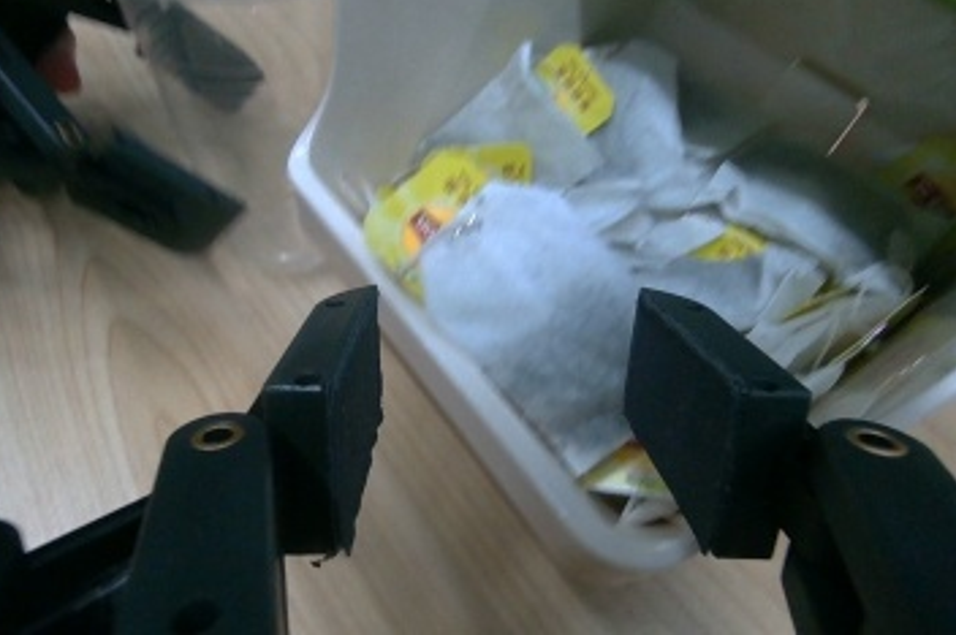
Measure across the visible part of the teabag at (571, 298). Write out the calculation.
Real size ≈ 4.0 cm
Edge pixels: (489, 376), (618, 256)
Size in the image = √((618 - 489)² + (376 - 256)²) = 176 px
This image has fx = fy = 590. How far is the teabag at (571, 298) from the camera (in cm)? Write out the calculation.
Depth = focal length · real size / size in the image = 590 · 4.0 / 176 = 13.4 cm
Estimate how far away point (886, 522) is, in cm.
5.5
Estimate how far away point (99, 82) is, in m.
0.261
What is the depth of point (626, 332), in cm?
12.8
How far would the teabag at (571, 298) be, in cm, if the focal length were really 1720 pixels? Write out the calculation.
Depth = focal length · real size / size in the image = 1720 · 4.0 / 176 = 39.1 cm
